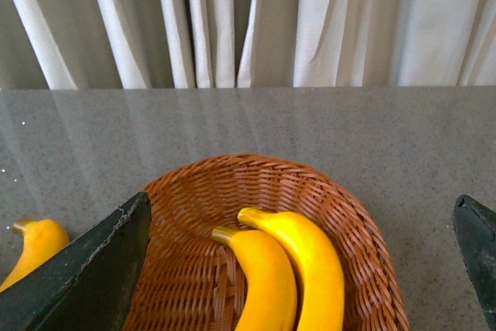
1. sideways offset the banana at pixel [269, 313] vs gripper
Left by 1.0 centimeters
2. sideways offset the brown basket at pixel [190, 294] vs gripper
Left by 7.7 centimeters
3. To point my fingers straight at the banana at pixel [269, 313], up or down in my image?
Down
4. How far ahead, along the approach direction, is the banana at pixel [269, 313] from the gripper fingers?
7.3 centimeters
